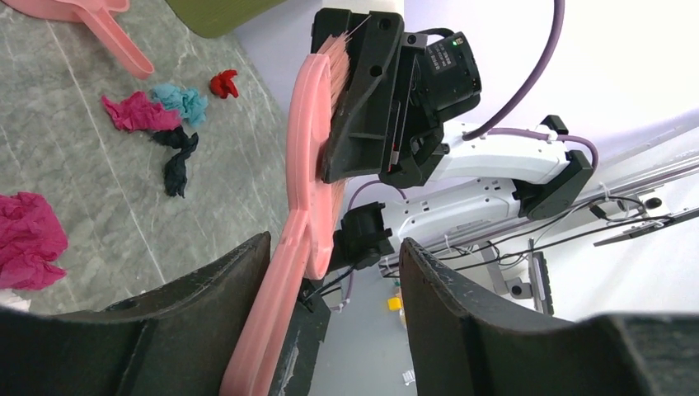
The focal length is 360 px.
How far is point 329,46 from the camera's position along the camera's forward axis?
0.633 feet

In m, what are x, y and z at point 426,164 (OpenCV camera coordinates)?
(0.080, -0.037, 0.366)

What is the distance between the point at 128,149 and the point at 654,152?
0.93 metres

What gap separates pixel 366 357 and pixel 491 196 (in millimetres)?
377

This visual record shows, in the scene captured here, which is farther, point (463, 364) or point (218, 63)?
point (218, 63)

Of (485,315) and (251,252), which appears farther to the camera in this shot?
(251,252)

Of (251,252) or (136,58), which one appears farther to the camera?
(136,58)

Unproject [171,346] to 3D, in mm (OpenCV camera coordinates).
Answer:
(-34, 28, 67)

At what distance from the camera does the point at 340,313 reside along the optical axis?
0.63m

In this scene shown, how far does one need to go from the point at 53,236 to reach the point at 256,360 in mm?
210

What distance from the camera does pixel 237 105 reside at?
1.947 feet

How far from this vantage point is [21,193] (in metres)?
0.24

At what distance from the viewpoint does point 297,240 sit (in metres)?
0.14

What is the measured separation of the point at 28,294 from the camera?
0.789 ft

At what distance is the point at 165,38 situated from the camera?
0.48 meters

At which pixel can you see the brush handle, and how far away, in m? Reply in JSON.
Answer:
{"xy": [285, 272], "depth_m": 0.126}

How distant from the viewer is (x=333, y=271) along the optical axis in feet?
1.87

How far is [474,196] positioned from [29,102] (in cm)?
50.2
